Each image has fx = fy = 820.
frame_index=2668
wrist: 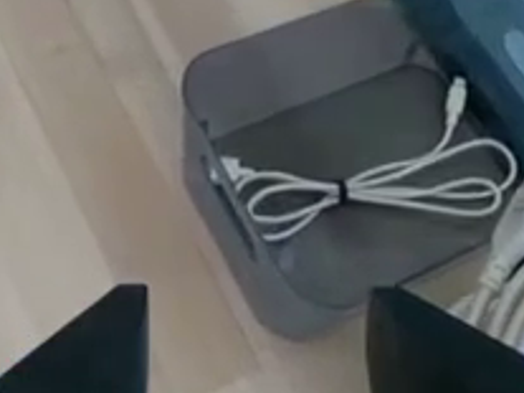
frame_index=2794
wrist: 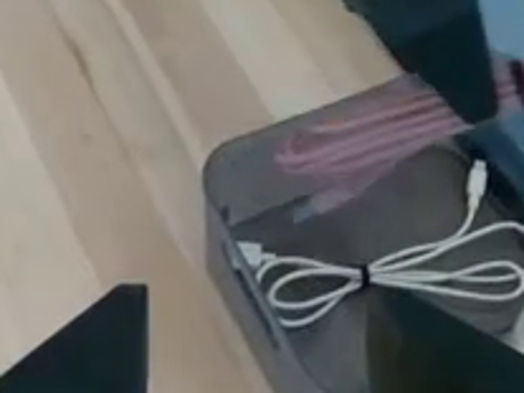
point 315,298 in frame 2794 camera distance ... 45.4 centimetres
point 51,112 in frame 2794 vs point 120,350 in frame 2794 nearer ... point 120,350 in frame 2794
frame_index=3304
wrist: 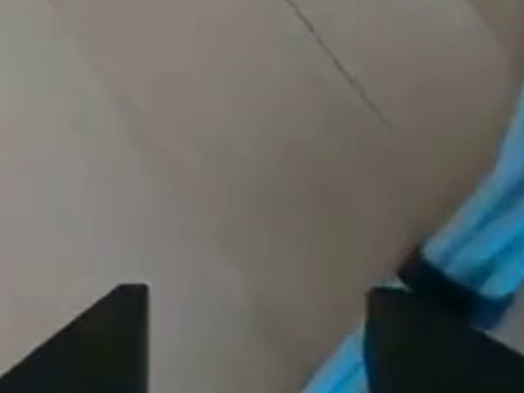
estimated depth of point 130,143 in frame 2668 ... 45.4 centimetres
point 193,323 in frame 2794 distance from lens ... 43.9 centimetres
